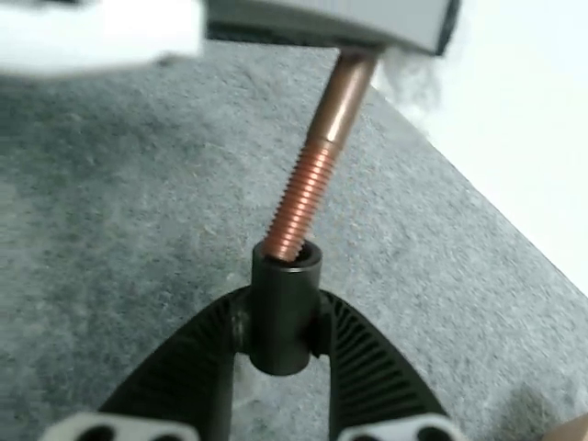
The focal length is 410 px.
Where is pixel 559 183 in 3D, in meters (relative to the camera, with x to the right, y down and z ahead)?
(0.245, -0.036, 0.401)

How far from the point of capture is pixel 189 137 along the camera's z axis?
283 millimetres

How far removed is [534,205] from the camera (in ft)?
1.38

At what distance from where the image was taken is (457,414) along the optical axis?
0.25 m

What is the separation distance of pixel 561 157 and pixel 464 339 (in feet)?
0.72

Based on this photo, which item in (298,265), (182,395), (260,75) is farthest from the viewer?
(260,75)

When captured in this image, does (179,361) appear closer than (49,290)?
Yes

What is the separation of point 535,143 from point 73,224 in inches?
15.66

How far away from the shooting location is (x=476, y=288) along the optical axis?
33.5 cm

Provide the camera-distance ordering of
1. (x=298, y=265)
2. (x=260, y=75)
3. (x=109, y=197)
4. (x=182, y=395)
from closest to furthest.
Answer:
(x=182, y=395), (x=298, y=265), (x=109, y=197), (x=260, y=75)

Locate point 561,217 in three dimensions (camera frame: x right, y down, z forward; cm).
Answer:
(25.2, -0.4, 40.9)

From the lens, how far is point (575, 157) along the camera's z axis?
0.39 meters

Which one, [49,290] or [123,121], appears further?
[123,121]

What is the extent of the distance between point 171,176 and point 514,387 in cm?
26.7

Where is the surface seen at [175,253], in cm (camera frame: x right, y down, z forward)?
(-6.9, 1.7, 22.3)

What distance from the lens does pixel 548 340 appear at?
338 mm

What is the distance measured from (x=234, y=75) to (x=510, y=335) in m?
0.31

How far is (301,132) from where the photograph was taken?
35.4cm

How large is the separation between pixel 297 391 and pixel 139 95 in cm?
21.8

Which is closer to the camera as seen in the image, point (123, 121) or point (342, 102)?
point (342, 102)

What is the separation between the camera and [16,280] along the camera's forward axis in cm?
17.7

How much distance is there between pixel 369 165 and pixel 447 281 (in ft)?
0.40

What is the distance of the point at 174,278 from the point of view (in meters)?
0.21
